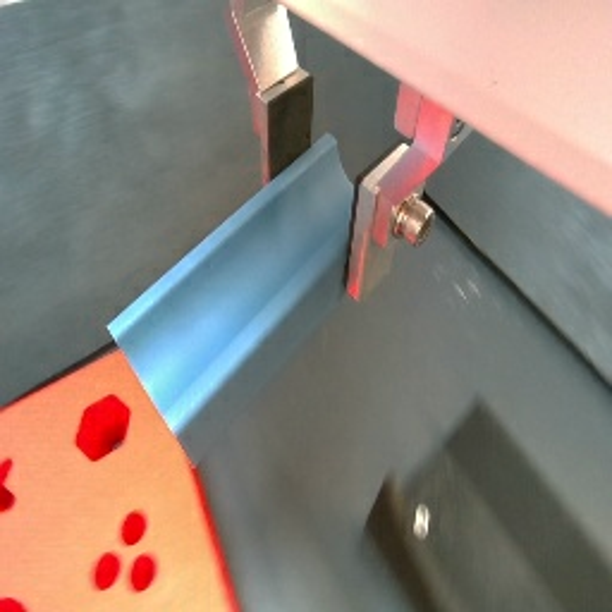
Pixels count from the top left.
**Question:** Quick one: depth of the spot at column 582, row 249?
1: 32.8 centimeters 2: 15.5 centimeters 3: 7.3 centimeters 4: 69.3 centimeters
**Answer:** 1: 32.8 centimeters

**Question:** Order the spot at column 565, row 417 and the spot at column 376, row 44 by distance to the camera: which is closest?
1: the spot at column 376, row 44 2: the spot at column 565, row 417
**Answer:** 1: the spot at column 376, row 44

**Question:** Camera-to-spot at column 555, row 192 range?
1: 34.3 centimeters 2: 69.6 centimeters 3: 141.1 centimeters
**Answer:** 1: 34.3 centimeters

